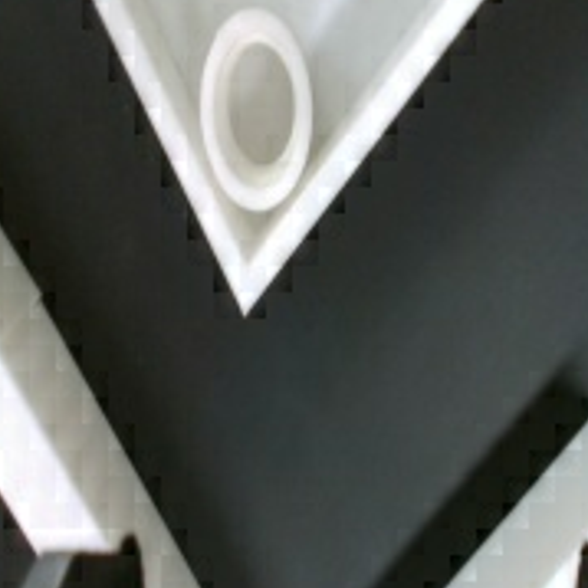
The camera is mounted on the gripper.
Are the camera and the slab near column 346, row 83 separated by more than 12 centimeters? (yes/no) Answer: Yes
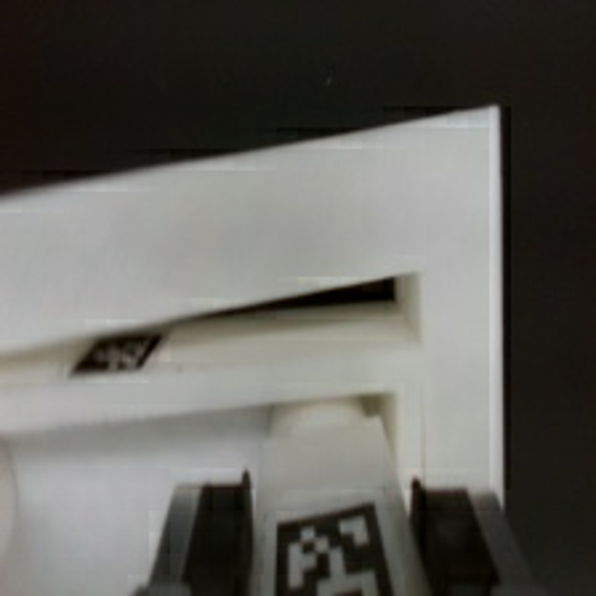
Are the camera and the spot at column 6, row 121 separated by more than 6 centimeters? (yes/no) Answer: Yes
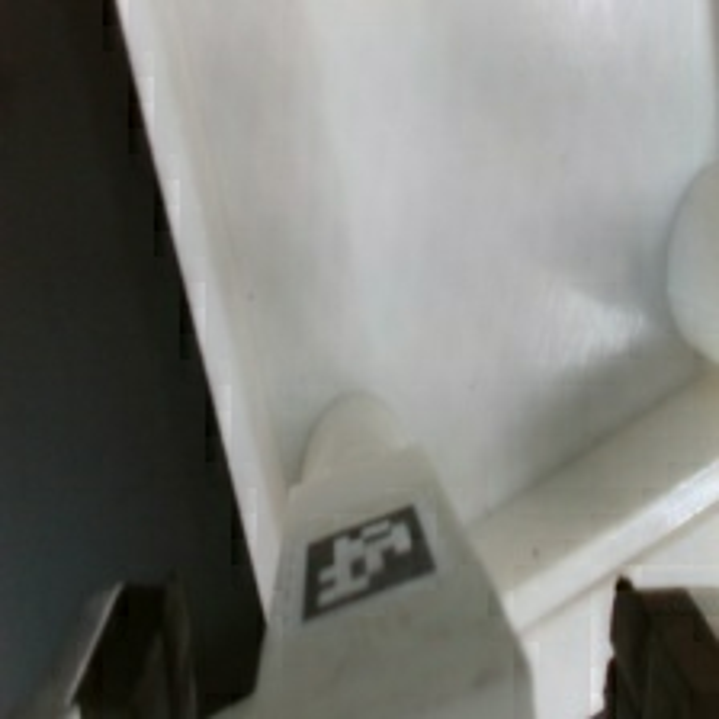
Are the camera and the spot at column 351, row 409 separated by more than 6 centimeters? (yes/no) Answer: Yes
